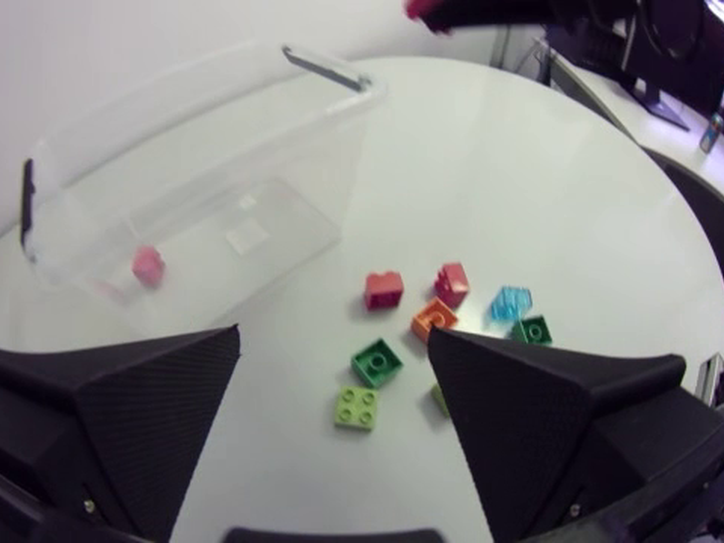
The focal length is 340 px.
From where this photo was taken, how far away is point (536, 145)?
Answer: It's roughly 52.0 centimetres from the lens.
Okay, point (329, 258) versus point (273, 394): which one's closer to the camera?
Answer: I'd say point (273, 394).
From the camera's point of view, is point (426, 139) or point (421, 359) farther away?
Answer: I think point (426, 139).
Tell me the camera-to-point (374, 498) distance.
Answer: 22.9 centimetres, roughly.
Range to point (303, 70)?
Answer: 29.0 centimetres.
